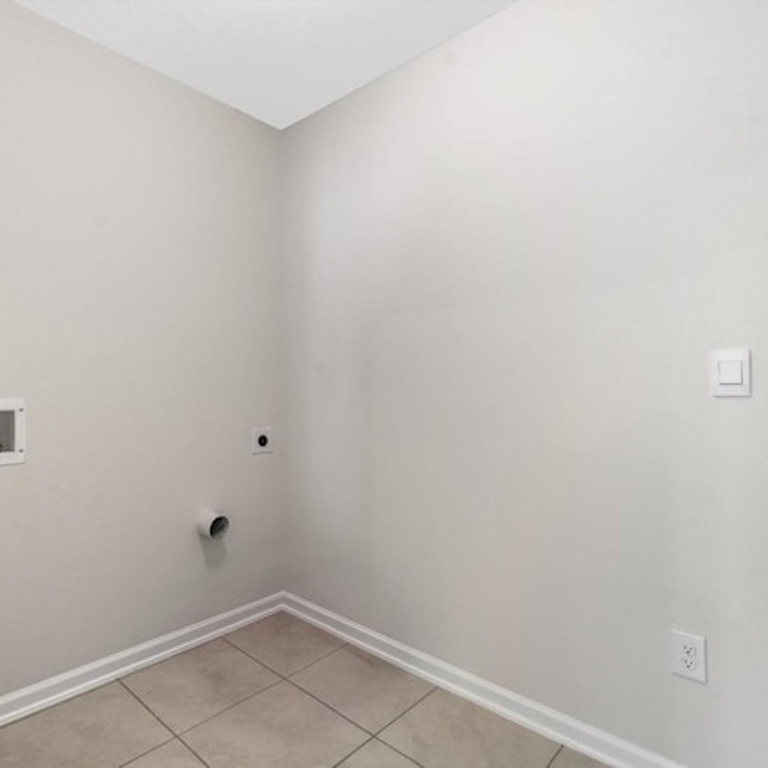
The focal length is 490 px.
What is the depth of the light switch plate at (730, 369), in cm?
118.0
